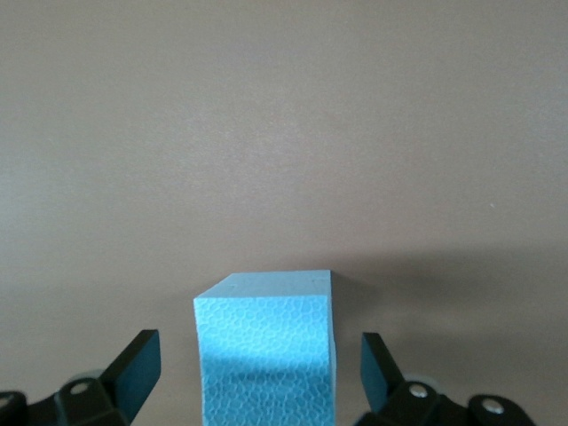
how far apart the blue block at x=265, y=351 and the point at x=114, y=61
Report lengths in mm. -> I'd say 203 mm.
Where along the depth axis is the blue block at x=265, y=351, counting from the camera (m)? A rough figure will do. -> About 0.14 m from the camera.
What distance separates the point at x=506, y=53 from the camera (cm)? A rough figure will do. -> Roughly 19 cm from the viewpoint.
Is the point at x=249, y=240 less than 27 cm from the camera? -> Yes.
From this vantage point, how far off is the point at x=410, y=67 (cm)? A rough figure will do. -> Depth: 20 cm.
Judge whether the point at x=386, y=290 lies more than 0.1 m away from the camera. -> Yes.
